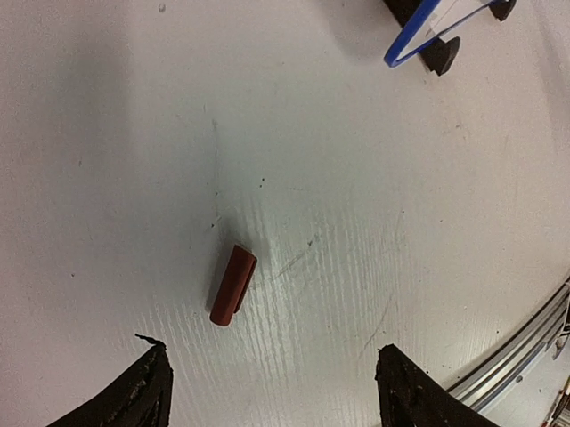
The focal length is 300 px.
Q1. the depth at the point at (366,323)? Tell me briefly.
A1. Depth: 192 mm.

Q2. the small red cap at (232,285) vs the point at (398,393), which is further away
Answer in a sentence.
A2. It would be the small red cap at (232,285).

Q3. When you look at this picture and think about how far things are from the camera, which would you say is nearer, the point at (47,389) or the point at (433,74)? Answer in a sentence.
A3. The point at (47,389) sits closer.

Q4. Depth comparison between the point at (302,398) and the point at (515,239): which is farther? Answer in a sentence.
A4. I think the point at (515,239).

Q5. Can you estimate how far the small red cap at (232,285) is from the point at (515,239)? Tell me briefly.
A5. Estimated: 290 mm.

